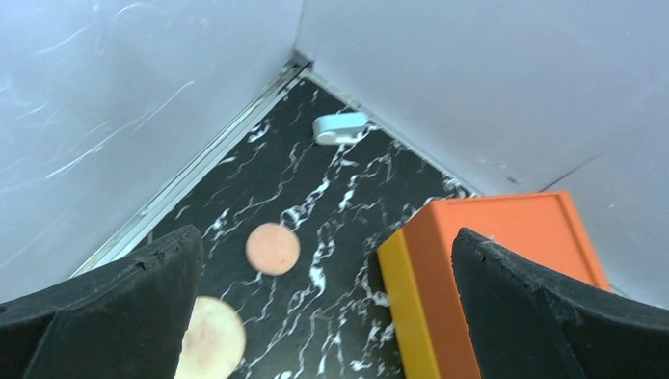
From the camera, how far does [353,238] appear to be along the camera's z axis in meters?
0.504

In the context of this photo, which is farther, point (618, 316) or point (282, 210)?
point (282, 210)

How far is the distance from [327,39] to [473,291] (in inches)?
19.45

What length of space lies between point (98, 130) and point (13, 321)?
0.979 feet

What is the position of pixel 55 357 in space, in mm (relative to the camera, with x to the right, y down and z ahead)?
(-48, 29, 70)

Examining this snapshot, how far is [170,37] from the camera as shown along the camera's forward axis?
33.2 centimetres

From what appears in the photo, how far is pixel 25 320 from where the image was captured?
6.7cm

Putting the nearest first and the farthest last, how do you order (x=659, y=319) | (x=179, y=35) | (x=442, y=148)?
(x=659, y=319)
(x=179, y=35)
(x=442, y=148)

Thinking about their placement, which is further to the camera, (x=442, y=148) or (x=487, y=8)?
(x=442, y=148)

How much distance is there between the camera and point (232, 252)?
0.459 m

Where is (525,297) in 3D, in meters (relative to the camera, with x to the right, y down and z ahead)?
(0.043, 0.024, 0.094)

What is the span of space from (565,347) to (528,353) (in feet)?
0.052

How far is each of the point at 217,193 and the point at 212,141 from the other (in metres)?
0.070

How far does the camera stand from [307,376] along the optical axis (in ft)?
1.392

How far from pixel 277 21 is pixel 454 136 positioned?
27.4cm

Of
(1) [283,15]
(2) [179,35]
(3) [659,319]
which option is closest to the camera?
(3) [659,319]

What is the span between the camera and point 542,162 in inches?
20.63

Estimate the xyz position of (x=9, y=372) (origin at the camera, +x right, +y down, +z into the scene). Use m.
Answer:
(-0.048, 0.027, 0.060)

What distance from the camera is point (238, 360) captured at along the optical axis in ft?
1.320

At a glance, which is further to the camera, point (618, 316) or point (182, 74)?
point (182, 74)

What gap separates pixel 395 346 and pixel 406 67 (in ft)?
1.101

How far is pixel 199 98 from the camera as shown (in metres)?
0.437

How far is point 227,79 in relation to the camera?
1.532 ft
